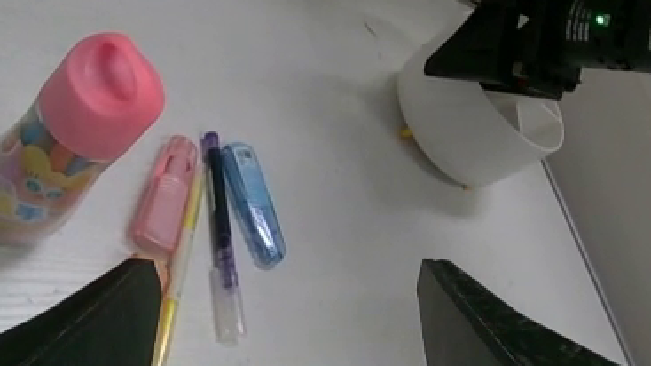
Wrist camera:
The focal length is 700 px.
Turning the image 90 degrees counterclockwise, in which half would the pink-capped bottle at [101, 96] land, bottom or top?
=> Bottom
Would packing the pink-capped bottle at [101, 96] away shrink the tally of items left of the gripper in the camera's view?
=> Yes
